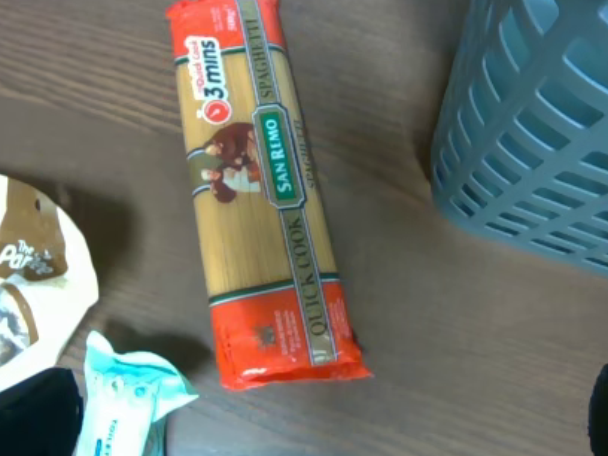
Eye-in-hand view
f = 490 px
**What's the camera's distance to the spot at x=346, y=325, in inches? Use a full sentence.**
The distance between the camera and the spot at x=346, y=325 comes out to 12.1 inches.

**If I'm looking through this camera, how far away is the spot at x=394, y=292, in inches? Use a full sentence.**
From the lens, the spot at x=394, y=292 is about 13.5 inches away.

**Tell me if the spot at x=370, y=61 is nearer to the camera than 10 inches. (yes/no)**
No.

**Please tell me whether the spot at x=528, y=30 or the spot at x=552, y=139 is farther from the camera. Use a full sentence.**
Seen from the camera, of the spot at x=528, y=30 and the spot at x=552, y=139 the further one is the spot at x=552, y=139.

**I want to know how far the spot at x=200, y=63 is from the camera. In inches, please. Tell me briefly.**
The depth at the spot at x=200, y=63 is 14.0 inches.

